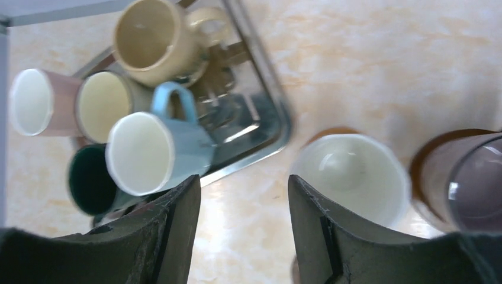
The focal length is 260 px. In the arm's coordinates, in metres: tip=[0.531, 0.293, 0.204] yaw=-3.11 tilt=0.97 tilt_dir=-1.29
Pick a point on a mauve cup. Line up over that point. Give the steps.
Mauve cup: pixel (452, 181)
Spot straight below the gripper: (296, 168)
Gap right in the picture: about 0.129 m
Gap up in the picture: about -0.005 m
Picture right, in the arm's axes = (cos(yaw), sin(yaw)) = (cos(-3.11), sin(-3.11)) = (-1.000, -0.032)
Picture up, in the arm's axes = (-sin(yaw), cos(yaw)) = (0.032, -1.000)
Move = gap right * picture right + gap up * picture up = 0.129 * (-1.000, -0.032) + (-0.005) * (0.032, -1.000) = (-0.129, 0.001) m
New position = tip + move = (0.531, 0.293) + (-0.129, 0.001) = (0.402, 0.294) m
Distance to move = sqrt((-0.129)^2 + 0.001^2) = 0.129 m
Lined up to begin with (within 0.02 m)? 0.129 >= 0.02, so no
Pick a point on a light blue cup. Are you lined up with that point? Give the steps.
Light blue cup: pixel (161, 146)
Spot straight below the gripper: (296, 168)
Gap right in the picture: about -0.108 m
Gap up in the picture: about 0.023 m
Picture right, in the arm's axes = (cos(yaw), sin(yaw)) = (cos(-3.11), sin(-3.11)) = (-1.000, -0.032)
Picture up, in the arm's axes = (-sin(yaw), cos(yaw)) = (0.032, -1.000)
Move = gap right * picture right + gap up * picture up = -0.108 * (-1.000, -0.032) + 0.023 * (0.032, -1.000) = (0.109, -0.020) m
New position = tip + move = (0.531, 0.293) + (0.109, -0.020) = (0.640, 0.273) m
Distance to move = sqrt(0.109^2 + (-0.020)^2) = 0.111 m
Lined up (within 0.02 m)? 0.111 >= 0.02, so no
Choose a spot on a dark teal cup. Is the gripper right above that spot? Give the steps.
Dark teal cup: pixel (100, 198)
Spot straight below the gripper: (296, 168)
Gap right in the picture: about -0.240 m
Gap up in the picture: about -0.039 m
Picture right, in the arm's axes = (cos(yaw), sin(yaw)) = (cos(-3.11), sin(-3.11)) = (-1.000, -0.032)
Picture up, in the arm's axes = (-sin(yaw), cos(yaw)) = (0.032, -1.000)
Move = gap right * picture right + gap up * picture up = -0.240 * (-1.000, -0.032) + (-0.039) * (0.032, -1.000) = (0.239, 0.047) m
New position = tip + move = (0.531, 0.293) + (0.239, 0.047) = (0.770, 0.340) m
Distance to move = sqrt(0.239^2 + 0.047^2) = 0.244 m
Lined up (within 0.02 m)? 0.244 >= 0.02, so no
